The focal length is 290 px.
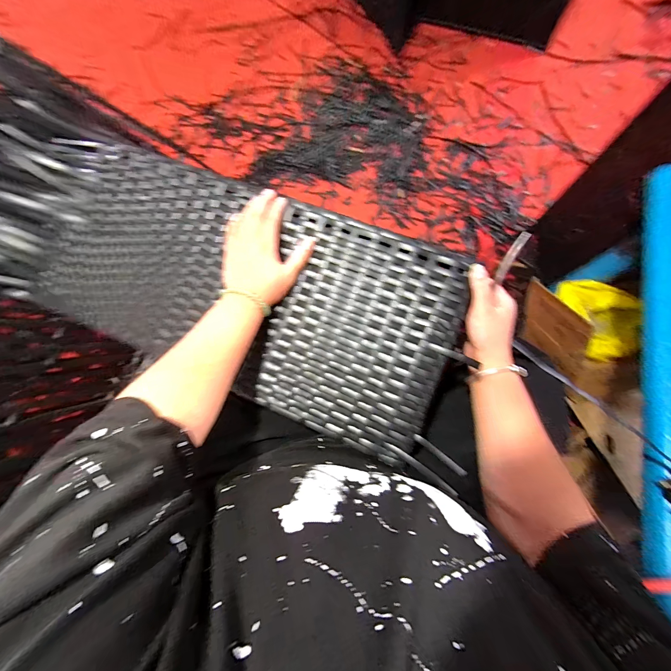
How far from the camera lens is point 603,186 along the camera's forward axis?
83.1cm

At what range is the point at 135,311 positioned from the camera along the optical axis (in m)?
0.438

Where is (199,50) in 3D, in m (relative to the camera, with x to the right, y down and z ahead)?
(-0.717, -1.498, 1.502)

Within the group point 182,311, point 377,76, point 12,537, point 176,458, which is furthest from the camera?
point 377,76

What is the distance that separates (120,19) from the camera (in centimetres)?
154.5

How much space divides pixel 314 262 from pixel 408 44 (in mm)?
1745

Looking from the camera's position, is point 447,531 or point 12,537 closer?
point 12,537

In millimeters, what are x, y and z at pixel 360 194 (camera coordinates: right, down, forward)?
(105, -595, 1202)

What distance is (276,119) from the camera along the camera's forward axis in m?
1.315

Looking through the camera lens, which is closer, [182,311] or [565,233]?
[182,311]

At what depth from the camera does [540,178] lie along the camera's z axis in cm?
129.9

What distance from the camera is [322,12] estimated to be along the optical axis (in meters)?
1.537

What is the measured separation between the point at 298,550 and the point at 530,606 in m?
0.168

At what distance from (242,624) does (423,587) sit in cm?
11.8

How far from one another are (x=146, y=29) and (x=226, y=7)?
0.451 metres

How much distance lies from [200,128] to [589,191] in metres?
1.567

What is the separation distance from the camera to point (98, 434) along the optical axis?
0.719 feet

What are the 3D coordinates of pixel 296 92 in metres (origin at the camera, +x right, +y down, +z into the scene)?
(-0.184, -1.139, 1.341)

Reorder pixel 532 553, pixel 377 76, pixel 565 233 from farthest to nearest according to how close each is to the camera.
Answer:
pixel 377 76
pixel 565 233
pixel 532 553

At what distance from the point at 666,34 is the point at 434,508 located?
2.476 metres

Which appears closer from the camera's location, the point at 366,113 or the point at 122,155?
the point at 122,155

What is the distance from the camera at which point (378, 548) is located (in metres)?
0.208

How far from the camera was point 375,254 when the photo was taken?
393 millimetres
